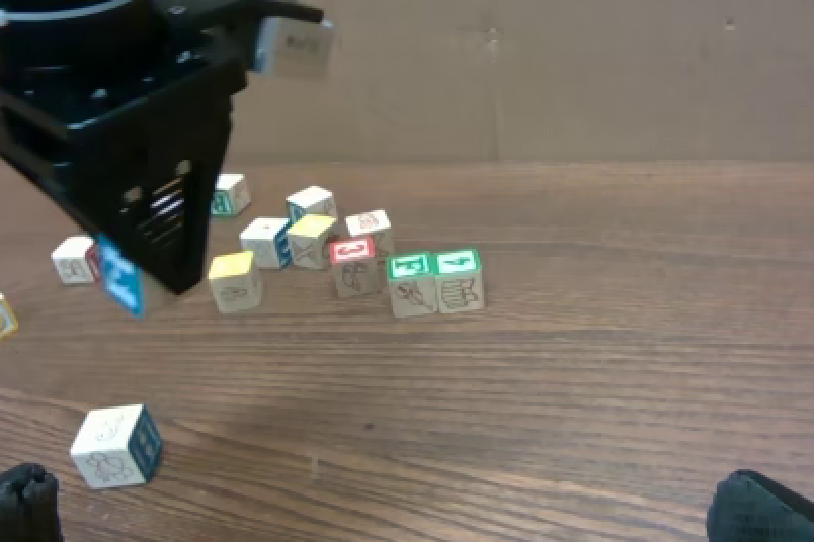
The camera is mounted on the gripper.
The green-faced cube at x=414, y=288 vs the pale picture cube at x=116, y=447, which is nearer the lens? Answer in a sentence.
It looks like the pale picture cube is nearer.
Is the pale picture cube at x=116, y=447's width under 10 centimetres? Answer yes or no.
yes
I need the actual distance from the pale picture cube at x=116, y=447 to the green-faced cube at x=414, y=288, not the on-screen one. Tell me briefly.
Roughly 19.6 centimetres.
